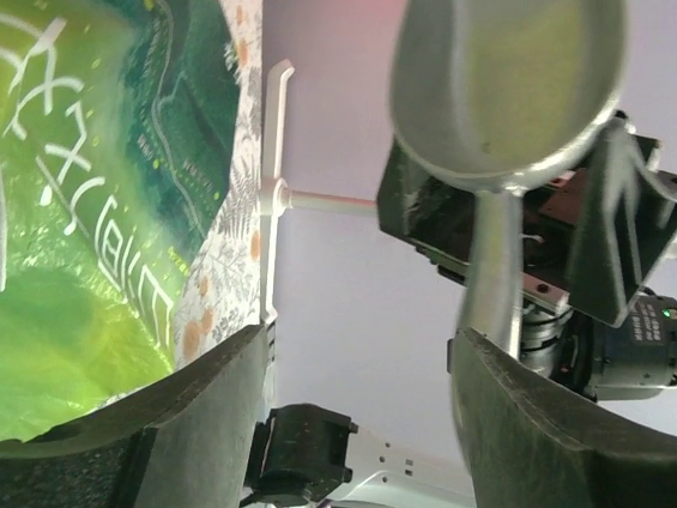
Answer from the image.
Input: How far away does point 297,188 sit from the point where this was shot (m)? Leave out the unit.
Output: 0.776
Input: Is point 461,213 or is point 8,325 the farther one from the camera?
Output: point 461,213
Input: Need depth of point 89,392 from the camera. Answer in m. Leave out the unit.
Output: 0.264
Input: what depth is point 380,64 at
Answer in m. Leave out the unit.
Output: 0.724
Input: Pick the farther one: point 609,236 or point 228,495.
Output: point 609,236
